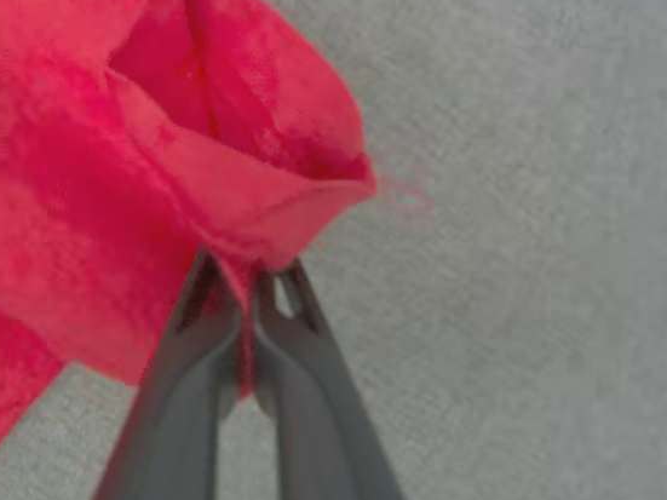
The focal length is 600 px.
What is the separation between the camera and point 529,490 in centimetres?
24.7

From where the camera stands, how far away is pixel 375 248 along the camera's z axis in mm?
209

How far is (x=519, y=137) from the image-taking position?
8.73 inches

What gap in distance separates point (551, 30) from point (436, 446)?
158 millimetres

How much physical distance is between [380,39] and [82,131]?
4.09 inches

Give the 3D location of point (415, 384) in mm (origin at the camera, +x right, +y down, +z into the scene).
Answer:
(29, 48, 223)

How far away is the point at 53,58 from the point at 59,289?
0.07 m

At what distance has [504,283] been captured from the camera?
0.746 feet

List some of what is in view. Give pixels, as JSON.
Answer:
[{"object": "garment", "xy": [242, 151]}]

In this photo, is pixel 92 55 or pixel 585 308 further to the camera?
pixel 585 308

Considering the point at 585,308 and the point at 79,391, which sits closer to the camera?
the point at 79,391

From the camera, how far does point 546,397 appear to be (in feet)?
0.79

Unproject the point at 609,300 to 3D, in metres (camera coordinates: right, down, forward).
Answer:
(0.104, 0.019, 0.244)

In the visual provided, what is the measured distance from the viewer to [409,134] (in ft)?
0.68

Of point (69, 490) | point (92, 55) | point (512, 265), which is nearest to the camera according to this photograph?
point (92, 55)

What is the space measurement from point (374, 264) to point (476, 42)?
0.09 meters

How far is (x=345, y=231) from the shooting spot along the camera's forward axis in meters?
0.20

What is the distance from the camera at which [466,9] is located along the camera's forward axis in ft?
0.69
